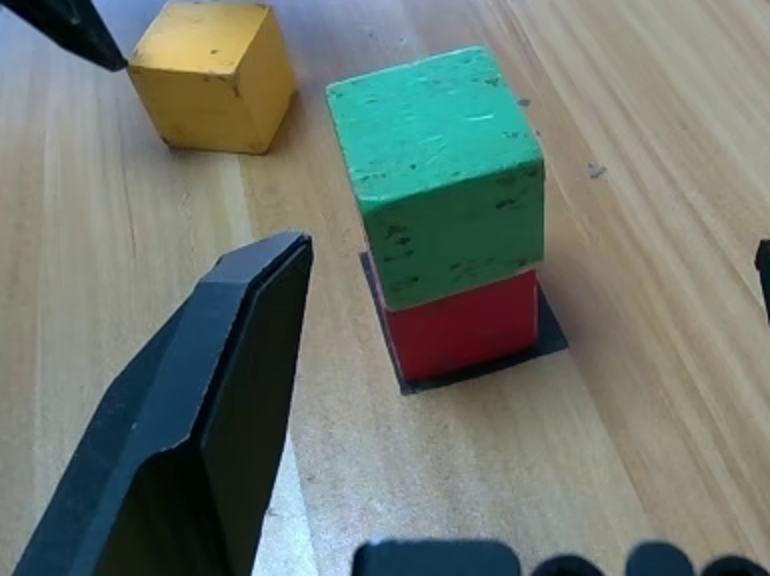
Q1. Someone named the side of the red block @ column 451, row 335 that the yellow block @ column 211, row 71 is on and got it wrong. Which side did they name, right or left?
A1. right

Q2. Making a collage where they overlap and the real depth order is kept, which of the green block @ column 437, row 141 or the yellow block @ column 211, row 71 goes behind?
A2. the yellow block

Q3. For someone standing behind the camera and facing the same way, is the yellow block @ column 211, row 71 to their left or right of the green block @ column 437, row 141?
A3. left

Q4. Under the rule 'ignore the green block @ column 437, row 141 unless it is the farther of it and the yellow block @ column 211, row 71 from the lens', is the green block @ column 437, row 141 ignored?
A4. yes

